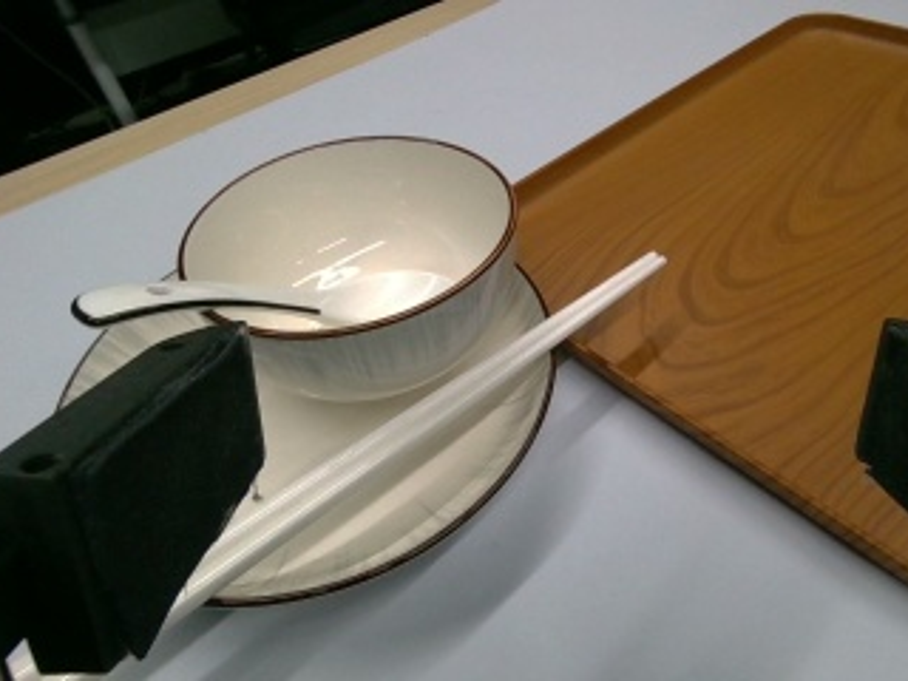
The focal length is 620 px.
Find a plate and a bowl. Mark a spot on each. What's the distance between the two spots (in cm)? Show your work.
Plate: pixel (410, 503), depth: about 20.9 cm
Bowl: pixel (367, 219), depth: about 26.2 cm
Gap in the image plane: about 11.0 cm
Depth gap = 26.2 - 20.9 = 5.3 cm
Straight-line distance = sqrt(gap in the image plane^2 + depth gap^2) = sqrt(11.0^2 + 5.3^2) = 12.2 cm
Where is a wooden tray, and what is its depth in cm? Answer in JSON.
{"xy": [864, 177], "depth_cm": 32.9}
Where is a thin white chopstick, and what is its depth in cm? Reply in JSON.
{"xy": [293, 506], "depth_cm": 19.5}
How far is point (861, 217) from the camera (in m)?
0.305
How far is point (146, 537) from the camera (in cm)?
6.7
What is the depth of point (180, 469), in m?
0.073
